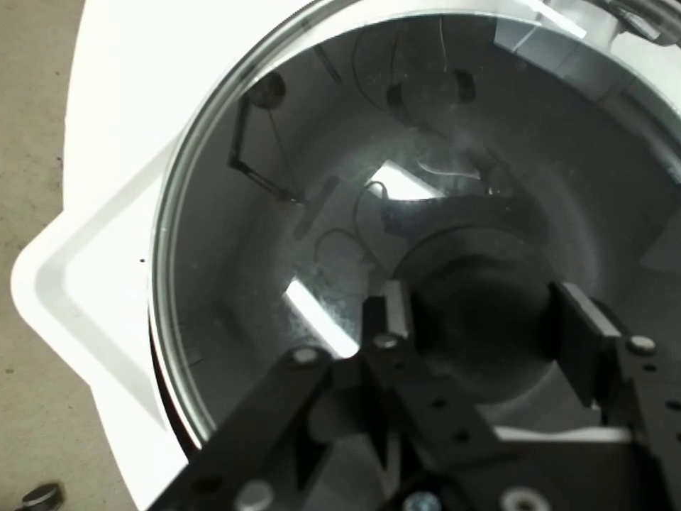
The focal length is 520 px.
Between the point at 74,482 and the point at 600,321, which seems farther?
the point at 74,482

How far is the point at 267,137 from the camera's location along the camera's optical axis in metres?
0.206

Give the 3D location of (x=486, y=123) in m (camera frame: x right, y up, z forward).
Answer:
(0.055, 0.050, 0.192)

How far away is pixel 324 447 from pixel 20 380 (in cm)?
119.6

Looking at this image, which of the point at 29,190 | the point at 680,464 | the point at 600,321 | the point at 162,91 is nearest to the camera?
the point at 680,464

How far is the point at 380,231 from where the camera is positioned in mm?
197

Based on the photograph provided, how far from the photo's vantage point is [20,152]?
107.8 cm

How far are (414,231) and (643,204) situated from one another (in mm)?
85

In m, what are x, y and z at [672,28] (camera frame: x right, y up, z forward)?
(0.118, 0.081, 0.178)

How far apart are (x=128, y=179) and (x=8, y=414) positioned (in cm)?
103.9

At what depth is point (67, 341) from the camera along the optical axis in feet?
1.038

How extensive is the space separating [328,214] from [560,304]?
9.2 cm

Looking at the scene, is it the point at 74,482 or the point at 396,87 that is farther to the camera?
the point at 74,482

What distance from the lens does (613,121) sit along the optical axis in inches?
7.29

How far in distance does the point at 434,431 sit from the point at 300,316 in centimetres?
12.2

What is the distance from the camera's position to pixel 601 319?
0.444ft

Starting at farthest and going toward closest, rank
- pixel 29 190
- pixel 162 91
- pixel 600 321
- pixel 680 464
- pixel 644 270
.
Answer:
pixel 29 190 > pixel 162 91 > pixel 644 270 > pixel 600 321 > pixel 680 464

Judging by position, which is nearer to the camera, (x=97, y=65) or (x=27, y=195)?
(x=97, y=65)

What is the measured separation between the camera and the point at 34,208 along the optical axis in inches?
42.65

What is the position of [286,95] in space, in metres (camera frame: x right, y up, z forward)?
(-0.020, 0.061, 0.202)

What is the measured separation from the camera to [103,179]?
0.332 meters

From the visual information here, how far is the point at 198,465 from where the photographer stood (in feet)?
0.290

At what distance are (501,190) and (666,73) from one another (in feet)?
0.236
